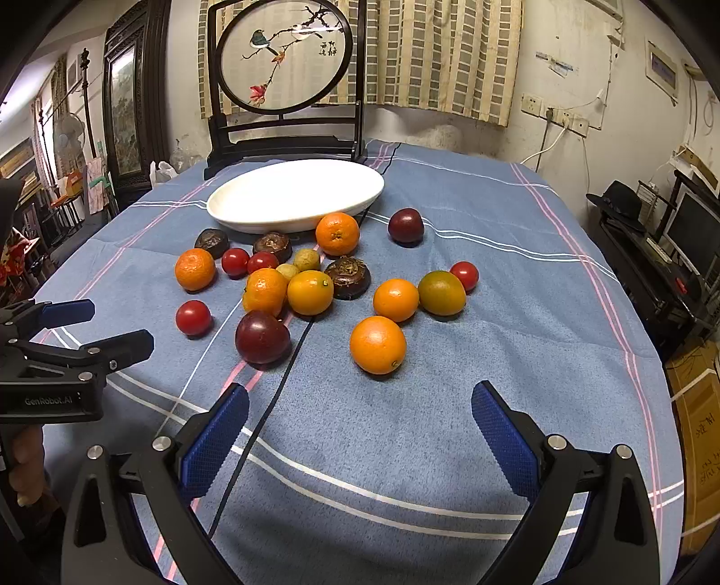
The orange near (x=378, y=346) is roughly 38 mm across.
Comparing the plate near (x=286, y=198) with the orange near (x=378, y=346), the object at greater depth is the plate.
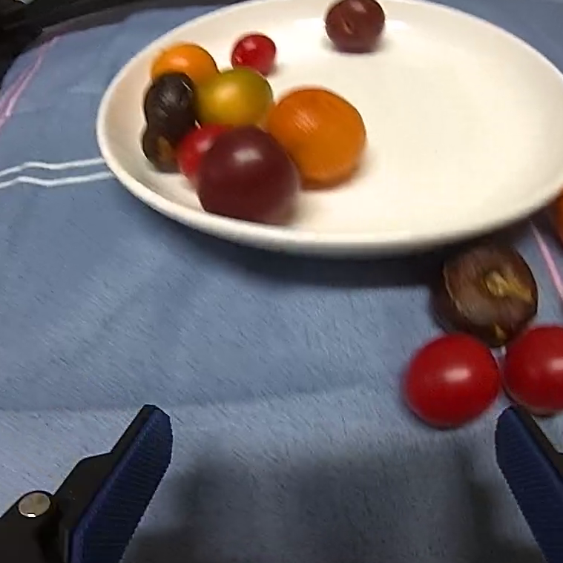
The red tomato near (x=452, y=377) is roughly 30 mm across.
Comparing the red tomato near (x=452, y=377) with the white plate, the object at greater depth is the white plate.
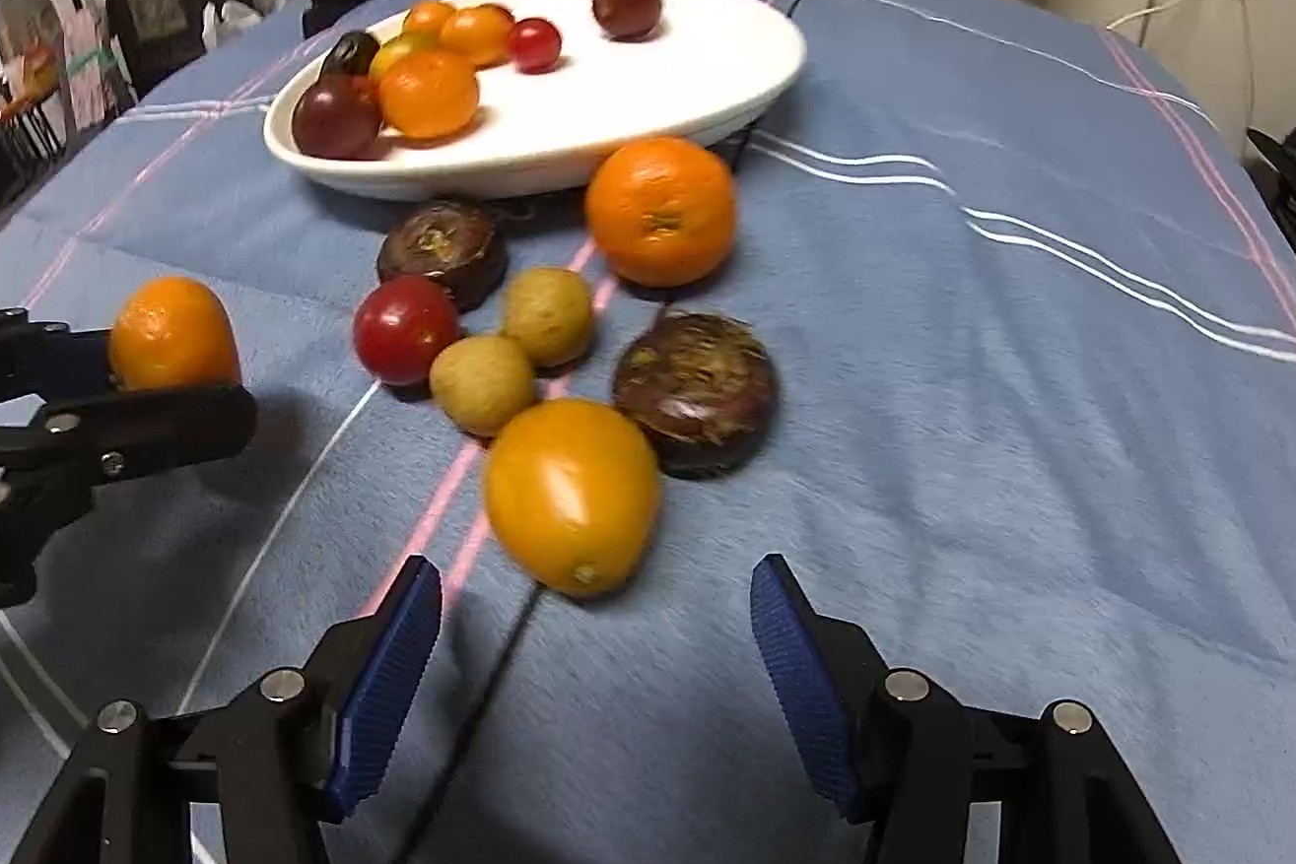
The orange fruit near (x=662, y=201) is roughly 43 mm across.
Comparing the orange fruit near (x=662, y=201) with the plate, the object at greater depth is the plate.
